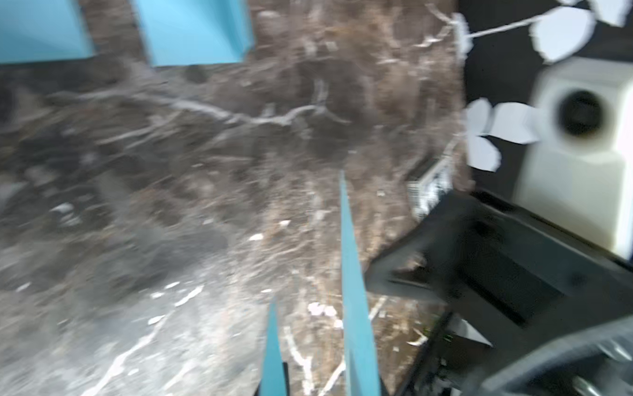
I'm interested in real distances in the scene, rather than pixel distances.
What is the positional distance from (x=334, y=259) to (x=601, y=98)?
0.23 m

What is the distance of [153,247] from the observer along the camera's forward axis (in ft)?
0.60

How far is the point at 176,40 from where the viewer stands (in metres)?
0.19

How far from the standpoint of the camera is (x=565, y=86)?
12.2 centimetres

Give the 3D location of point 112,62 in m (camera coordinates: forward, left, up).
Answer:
(0.169, 0.107, 0.067)

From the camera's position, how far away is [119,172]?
0.17 meters

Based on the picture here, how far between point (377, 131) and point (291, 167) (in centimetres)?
14.1

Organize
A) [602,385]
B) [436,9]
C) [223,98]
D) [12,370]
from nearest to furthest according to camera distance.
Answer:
[602,385] → [12,370] → [223,98] → [436,9]

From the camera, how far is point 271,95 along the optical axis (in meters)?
0.25

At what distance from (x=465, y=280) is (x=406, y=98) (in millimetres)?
292

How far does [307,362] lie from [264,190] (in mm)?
148

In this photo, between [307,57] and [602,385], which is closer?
[602,385]

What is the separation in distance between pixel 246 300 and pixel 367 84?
0.794 feet

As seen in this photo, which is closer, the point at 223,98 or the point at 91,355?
the point at 91,355

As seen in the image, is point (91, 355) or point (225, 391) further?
point (225, 391)

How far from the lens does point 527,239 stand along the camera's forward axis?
14.4 centimetres

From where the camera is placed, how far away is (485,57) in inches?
23.63

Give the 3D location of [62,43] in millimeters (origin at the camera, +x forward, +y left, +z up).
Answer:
(153, 121, 69)

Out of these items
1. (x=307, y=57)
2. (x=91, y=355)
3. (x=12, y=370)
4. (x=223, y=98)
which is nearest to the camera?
(x=12, y=370)

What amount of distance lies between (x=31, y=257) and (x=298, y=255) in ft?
0.55

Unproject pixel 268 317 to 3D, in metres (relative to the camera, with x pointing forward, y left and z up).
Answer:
(0.243, 0.037, -0.086)

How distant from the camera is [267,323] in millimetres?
243

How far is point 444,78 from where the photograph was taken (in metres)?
0.50
